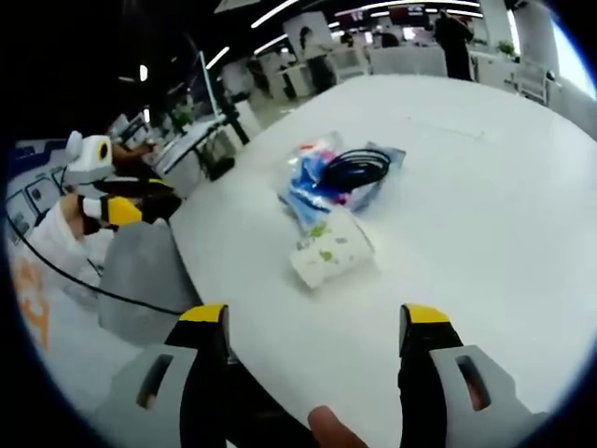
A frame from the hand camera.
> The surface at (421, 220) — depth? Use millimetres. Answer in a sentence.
Along the camera's viewing axis, the surface at (421, 220) is 235 mm out.
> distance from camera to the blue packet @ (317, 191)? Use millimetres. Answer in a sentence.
The camera sees the blue packet @ (317, 191) at a depth of 315 mm.
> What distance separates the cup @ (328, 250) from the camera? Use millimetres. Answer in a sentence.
The camera sees the cup @ (328, 250) at a depth of 198 mm.
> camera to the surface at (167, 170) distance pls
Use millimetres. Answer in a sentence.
As far as I can tell, the surface at (167, 170) is 462 mm from the camera.
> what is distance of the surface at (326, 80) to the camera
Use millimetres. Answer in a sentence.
The distance from the camera to the surface at (326, 80) is 2924 mm.
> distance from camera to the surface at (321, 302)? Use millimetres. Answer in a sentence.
Looking through the camera, the surface at (321, 302) is about 217 mm away.
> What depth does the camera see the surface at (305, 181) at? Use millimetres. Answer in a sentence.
In this image, the depth of the surface at (305, 181) is roughly 338 mm.
